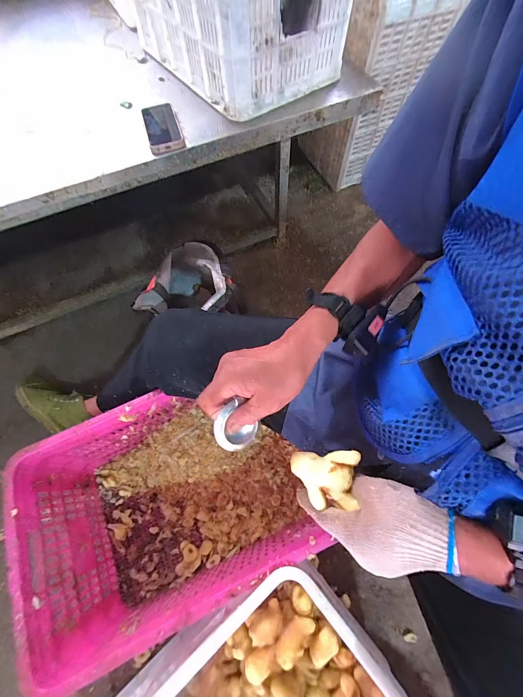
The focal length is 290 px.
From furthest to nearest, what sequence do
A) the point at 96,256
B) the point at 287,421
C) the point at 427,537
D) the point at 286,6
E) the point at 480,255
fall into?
the point at 96,256, the point at 286,6, the point at 287,421, the point at 427,537, the point at 480,255

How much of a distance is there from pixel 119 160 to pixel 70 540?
869 millimetres

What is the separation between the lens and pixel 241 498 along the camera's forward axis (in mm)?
676

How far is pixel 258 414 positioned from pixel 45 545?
0.49 m

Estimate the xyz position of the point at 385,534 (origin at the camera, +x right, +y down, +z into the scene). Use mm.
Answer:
(122, 184, 288)

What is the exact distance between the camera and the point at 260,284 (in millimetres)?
921

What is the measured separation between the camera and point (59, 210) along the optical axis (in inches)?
24.74

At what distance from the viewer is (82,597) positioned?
53.1 cm

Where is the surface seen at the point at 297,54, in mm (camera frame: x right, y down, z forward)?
(78, -634, 628)

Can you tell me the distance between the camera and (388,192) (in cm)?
33.9

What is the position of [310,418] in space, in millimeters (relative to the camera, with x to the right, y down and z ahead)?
(76, 109, 451)

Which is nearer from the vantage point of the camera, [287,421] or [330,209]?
[287,421]

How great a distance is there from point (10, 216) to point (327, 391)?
726 mm

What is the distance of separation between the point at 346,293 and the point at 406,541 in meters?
0.27

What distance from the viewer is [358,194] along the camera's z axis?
1.05 meters

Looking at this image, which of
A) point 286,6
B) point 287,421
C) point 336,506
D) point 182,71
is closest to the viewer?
point 336,506

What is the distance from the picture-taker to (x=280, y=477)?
2.251ft

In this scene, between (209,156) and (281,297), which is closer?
(209,156)

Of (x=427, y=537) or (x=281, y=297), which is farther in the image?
(x=281, y=297)

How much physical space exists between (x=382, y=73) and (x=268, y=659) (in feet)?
4.13

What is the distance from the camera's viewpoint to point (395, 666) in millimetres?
580

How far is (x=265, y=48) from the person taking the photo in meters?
0.58

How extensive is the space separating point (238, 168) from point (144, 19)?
0.44 meters
